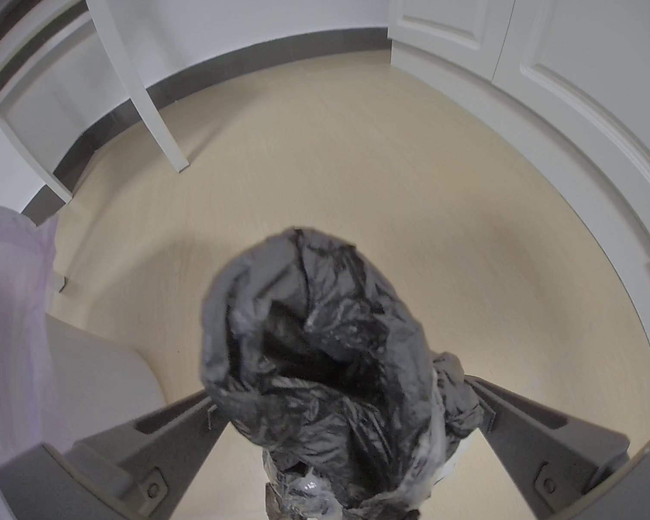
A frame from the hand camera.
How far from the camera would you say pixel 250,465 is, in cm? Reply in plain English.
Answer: The distance from the camera to pixel 250,465 is 14.6 cm.
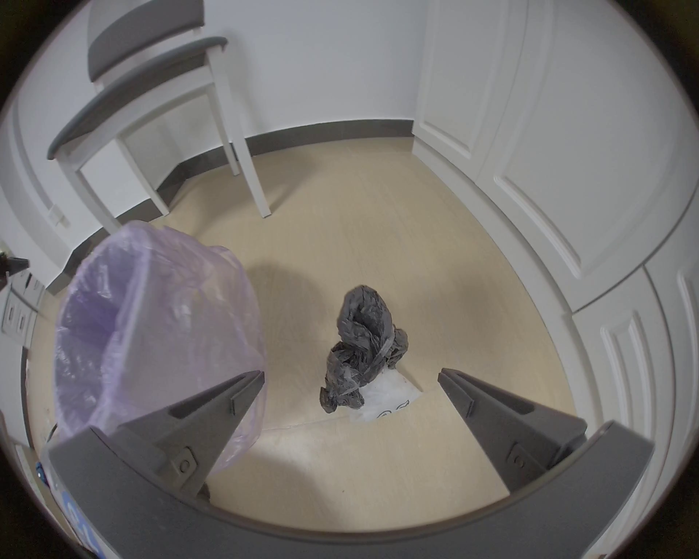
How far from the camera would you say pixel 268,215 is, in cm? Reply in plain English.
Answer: The distance from the camera to pixel 268,215 is 48.3 cm.
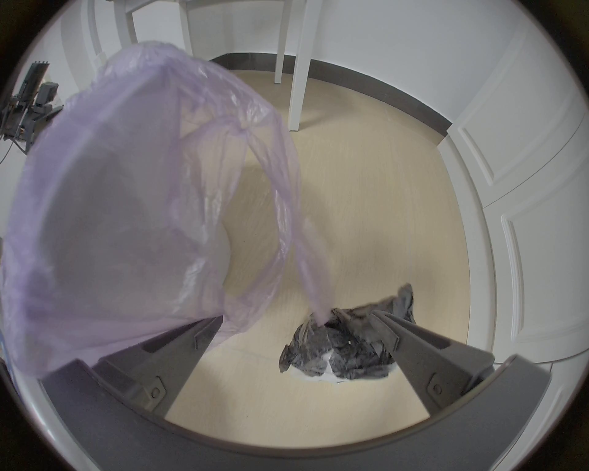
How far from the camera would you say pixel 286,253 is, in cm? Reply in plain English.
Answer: The distance from the camera to pixel 286,253 is 25.8 cm.
